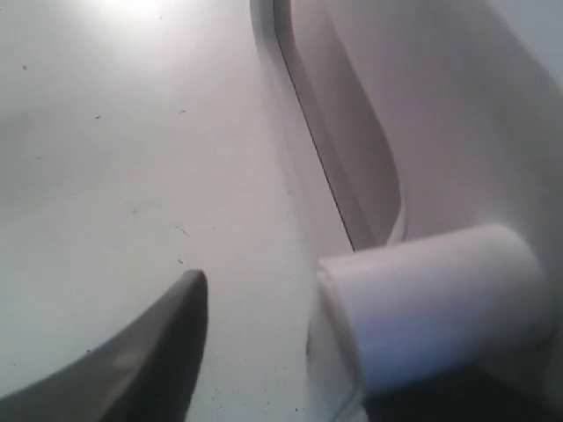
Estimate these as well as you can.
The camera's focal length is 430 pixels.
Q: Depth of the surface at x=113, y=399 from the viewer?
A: 0.061 m.
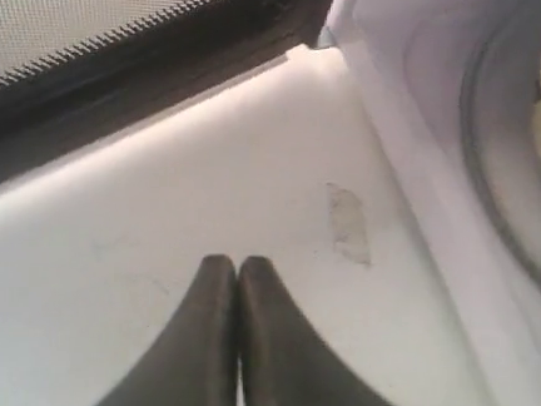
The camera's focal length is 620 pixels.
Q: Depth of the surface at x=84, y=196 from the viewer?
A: 0.344 m.
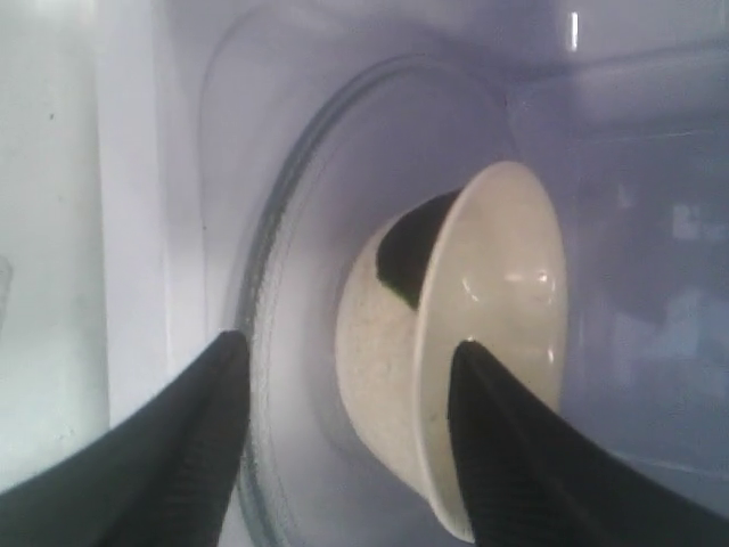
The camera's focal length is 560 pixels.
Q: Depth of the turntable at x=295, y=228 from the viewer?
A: 0.200 m.
